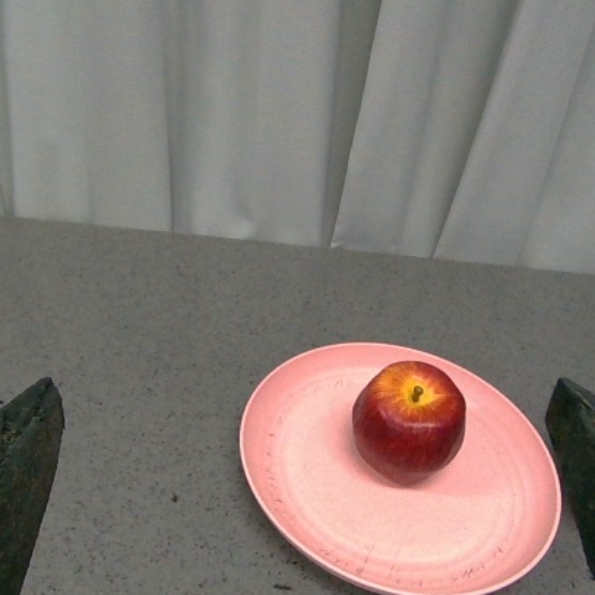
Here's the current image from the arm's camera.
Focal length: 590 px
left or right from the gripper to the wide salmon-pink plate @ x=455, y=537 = Right.
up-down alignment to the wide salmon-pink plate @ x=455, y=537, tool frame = Down 27.3 cm.
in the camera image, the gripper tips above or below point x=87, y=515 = Above.
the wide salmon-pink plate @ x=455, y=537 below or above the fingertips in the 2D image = Below.
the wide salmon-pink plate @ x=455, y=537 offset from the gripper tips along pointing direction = 17.7 cm.
